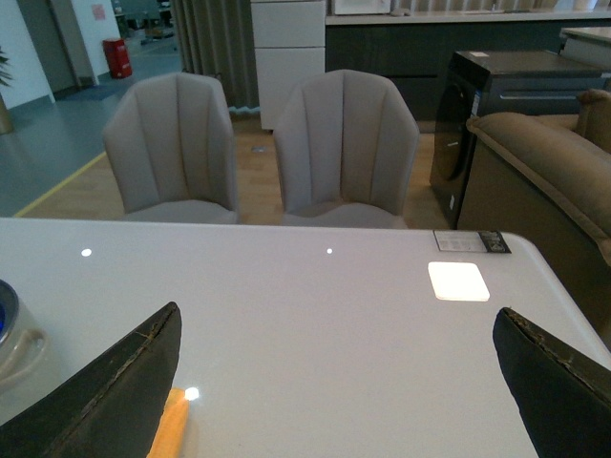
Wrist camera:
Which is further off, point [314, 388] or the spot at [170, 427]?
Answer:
Point [314, 388] lies farther out.
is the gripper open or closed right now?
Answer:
open, jaws wide apart
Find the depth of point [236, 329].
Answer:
I'd say 57.5 cm.
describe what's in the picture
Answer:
A wrist camera view over a mostly bare white table with an orange item near the bottom edge, two grey chairs behind it, a brown sofa on the right and dark appliances in the background.
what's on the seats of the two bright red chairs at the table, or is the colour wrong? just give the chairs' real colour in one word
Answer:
Grey
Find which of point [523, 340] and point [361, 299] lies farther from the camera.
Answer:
It would be point [361, 299].
